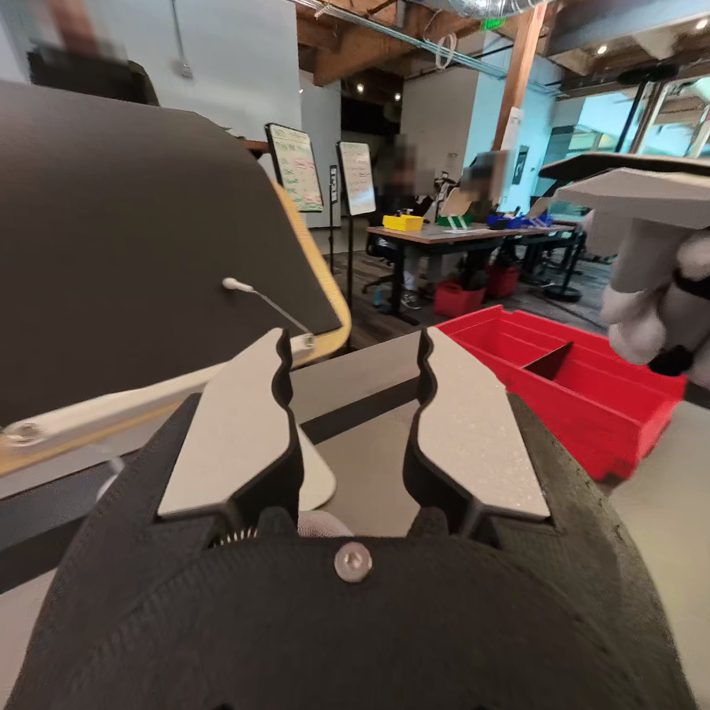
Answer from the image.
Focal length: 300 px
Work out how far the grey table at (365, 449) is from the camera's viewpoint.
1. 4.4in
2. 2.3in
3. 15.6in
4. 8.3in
3
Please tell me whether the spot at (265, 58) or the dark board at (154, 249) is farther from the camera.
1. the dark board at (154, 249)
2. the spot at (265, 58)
2
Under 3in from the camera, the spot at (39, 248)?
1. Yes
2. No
2
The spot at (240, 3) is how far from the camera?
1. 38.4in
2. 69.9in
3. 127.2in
3
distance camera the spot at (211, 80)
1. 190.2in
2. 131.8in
2
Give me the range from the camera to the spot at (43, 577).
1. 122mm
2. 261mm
2
